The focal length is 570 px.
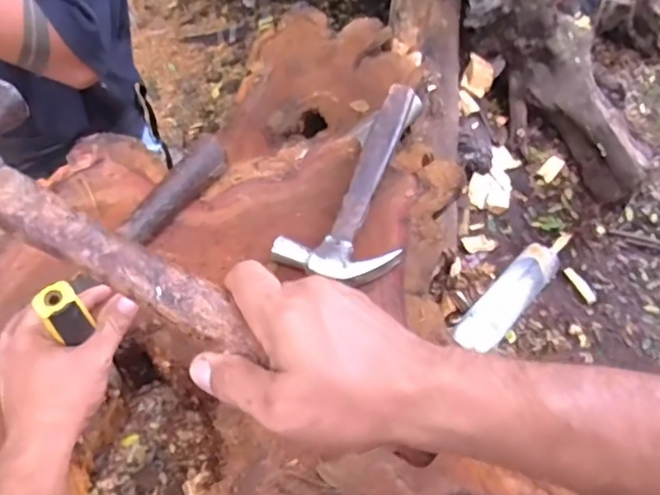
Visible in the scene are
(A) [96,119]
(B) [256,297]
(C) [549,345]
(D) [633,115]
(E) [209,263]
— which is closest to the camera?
(B) [256,297]

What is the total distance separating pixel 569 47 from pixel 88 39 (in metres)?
1.517

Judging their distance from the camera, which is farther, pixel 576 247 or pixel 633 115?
pixel 633 115

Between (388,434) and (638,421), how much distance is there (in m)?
0.115

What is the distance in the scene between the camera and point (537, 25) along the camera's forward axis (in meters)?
1.682

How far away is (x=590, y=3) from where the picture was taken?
1.709m

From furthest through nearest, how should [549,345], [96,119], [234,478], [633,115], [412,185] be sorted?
[633,115]
[549,345]
[96,119]
[412,185]
[234,478]

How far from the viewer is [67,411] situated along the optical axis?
0.410 m

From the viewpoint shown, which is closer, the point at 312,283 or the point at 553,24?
the point at 312,283

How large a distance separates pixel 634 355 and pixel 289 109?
3.849 feet

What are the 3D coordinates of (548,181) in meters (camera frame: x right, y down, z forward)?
(0.675, -0.203, 1.802)

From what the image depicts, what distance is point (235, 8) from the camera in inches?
83.07

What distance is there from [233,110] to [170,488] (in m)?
1.101

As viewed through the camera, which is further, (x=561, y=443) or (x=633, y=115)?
(x=633, y=115)

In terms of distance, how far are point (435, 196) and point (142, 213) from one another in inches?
13.10

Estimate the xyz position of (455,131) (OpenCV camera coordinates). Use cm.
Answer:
(37.0, -34.2, 169.9)

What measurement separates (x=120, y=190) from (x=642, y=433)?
575 millimetres

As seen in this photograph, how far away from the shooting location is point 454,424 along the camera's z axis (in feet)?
0.896

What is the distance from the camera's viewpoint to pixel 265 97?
1.717 metres

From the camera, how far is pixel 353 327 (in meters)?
0.298

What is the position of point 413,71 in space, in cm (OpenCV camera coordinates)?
(22.4, -47.3, 154.2)

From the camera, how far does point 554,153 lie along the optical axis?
6.052 feet

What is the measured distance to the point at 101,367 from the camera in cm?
44.2
